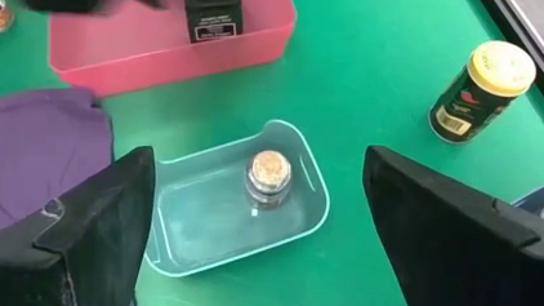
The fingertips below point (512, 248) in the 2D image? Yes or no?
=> No.
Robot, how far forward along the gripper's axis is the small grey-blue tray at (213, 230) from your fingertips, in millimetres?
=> 223mm.
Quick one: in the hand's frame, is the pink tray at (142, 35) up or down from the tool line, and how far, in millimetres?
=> Down by 53mm.
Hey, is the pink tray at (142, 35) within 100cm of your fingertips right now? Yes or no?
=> Yes.
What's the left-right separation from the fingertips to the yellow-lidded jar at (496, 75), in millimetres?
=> Right by 207mm.
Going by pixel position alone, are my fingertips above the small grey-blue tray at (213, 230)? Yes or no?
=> Yes.
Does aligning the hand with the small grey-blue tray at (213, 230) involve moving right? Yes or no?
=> No.
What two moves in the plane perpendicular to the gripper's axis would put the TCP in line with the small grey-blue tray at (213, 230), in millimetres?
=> Left by 27mm; down by 194mm.
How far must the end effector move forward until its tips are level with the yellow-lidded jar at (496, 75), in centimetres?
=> 22.9cm.
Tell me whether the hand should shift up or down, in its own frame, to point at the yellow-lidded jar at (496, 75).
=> Down.
